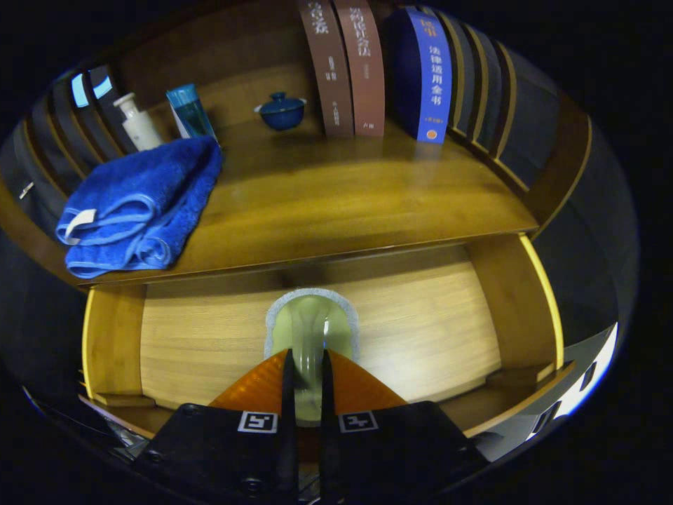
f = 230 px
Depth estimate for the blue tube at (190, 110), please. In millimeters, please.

About 194 millimeters from the camera.

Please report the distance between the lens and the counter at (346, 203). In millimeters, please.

The depth is 193 millimeters.

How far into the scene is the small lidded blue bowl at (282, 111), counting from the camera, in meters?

It's 0.247 meters away.

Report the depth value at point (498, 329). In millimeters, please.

Depth: 217 millimeters.

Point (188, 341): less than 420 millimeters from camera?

yes

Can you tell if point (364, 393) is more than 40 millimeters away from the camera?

yes

